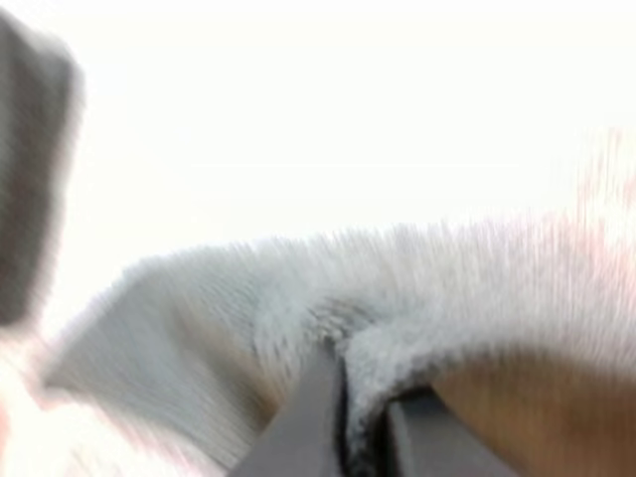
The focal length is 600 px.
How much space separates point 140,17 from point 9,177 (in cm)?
10.6

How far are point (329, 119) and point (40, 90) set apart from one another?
0.151 m

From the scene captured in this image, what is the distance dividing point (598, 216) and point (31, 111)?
0.887ft

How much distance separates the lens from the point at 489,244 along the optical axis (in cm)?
25.1

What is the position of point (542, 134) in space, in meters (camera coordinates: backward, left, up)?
(-0.253, -0.090, 0.047)

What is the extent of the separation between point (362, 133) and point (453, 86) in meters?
0.045

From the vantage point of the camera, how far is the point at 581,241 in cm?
24.2

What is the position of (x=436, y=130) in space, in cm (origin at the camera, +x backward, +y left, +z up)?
(-26.8, -4.9, 5.2)

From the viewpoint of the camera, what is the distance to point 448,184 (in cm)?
26.3

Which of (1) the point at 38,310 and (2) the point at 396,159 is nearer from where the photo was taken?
(2) the point at 396,159

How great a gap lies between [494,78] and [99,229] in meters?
0.207

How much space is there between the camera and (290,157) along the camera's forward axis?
0.951ft

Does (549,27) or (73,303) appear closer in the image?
(549,27)

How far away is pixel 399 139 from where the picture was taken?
0.895 ft

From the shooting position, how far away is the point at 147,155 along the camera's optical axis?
12.29 inches

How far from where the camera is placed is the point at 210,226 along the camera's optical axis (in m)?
0.305

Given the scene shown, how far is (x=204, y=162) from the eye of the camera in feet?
0.995

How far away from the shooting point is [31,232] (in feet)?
1.047

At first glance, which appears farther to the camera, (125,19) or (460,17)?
(125,19)

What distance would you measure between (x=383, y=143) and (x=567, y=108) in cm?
7.8

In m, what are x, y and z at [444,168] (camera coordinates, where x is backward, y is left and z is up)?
(-0.265, -0.052, 0.035)
